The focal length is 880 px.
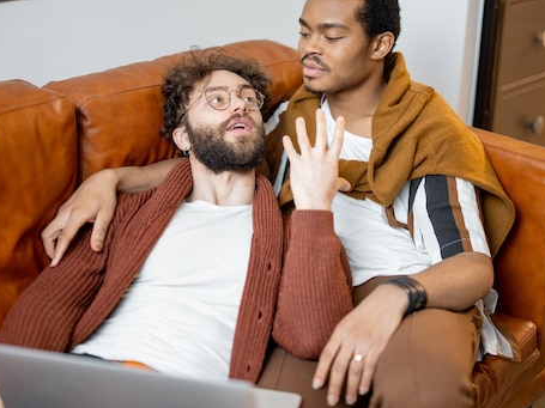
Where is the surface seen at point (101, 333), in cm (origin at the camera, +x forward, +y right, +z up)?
(175, -34, -25)

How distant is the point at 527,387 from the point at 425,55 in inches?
46.3

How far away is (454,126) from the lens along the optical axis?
1.96 m

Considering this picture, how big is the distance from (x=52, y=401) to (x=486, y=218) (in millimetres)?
1088

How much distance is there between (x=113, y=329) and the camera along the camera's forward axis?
1.74m

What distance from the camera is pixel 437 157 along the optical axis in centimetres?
191

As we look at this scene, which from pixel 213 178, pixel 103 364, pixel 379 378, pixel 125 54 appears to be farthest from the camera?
pixel 125 54

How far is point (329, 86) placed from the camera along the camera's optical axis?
6.70ft

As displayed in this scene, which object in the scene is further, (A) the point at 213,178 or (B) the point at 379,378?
(A) the point at 213,178

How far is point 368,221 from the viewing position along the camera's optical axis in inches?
79.4

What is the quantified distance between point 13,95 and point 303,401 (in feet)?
2.81

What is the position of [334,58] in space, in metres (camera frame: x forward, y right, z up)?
(2.02, 0.14, 0.33)

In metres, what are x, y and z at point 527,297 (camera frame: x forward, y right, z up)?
(2.06, 0.60, -0.22)

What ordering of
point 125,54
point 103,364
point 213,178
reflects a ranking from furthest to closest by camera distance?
point 125,54 → point 213,178 → point 103,364

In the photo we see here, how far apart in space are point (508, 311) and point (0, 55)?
1418 mm

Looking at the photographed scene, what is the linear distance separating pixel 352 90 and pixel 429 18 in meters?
0.83

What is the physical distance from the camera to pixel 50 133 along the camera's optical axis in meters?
1.84

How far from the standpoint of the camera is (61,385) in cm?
129

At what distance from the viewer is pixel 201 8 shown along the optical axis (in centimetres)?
272

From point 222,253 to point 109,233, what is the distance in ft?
0.79

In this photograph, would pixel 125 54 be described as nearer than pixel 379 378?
No

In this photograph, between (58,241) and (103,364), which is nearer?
(103,364)

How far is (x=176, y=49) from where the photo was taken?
8.82ft
